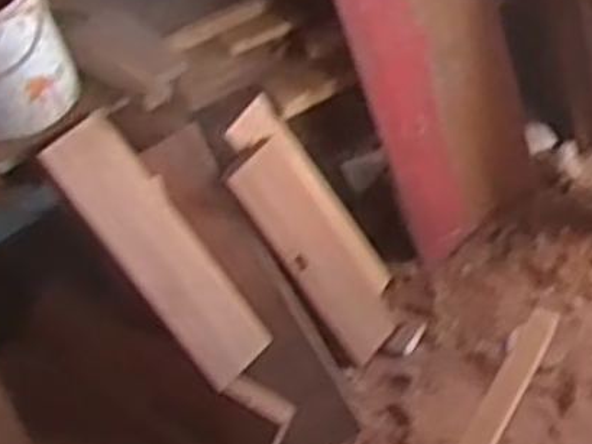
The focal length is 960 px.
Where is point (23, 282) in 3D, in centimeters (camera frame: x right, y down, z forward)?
(-40.4, 8.8, 155.1)

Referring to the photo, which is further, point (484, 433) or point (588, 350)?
point (588, 350)

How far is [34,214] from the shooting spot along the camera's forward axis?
1588 mm

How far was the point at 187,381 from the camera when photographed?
1559 mm

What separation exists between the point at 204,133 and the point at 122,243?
9.71 inches

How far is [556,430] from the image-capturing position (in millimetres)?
1591

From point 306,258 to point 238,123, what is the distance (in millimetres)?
257

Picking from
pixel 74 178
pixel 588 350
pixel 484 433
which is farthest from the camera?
pixel 588 350

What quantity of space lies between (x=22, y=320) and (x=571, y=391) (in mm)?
907

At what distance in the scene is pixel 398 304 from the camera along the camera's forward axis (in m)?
1.83

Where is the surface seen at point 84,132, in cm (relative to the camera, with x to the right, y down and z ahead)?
(-30.6, -13.6, 148.4)

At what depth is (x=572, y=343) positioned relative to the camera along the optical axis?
68.41 inches

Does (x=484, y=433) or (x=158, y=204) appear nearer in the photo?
(x=484, y=433)

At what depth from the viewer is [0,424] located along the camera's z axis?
1.40m

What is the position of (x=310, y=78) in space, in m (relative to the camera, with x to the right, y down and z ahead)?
(0.029, -0.258, 1.728)

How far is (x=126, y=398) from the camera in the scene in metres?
1.56

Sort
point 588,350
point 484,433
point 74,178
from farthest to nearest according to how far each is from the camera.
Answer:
point 588,350, point 74,178, point 484,433

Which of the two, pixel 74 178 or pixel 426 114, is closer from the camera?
pixel 74 178

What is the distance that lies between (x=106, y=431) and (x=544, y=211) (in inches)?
36.59

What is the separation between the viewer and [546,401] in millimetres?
1622

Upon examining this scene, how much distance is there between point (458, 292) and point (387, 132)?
0.35 metres

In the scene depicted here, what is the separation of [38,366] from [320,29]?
0.72 m

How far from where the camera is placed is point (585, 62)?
5.929ft
